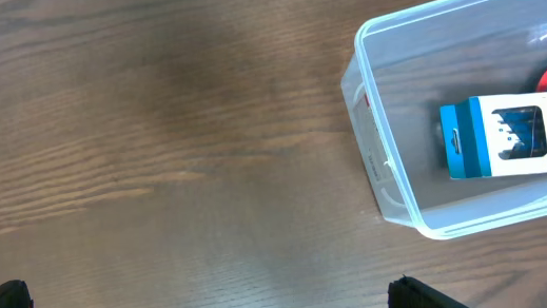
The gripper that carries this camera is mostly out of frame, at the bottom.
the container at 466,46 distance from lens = 37 centimeters
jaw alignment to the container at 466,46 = 27 centimeters right / 3 centimeters up
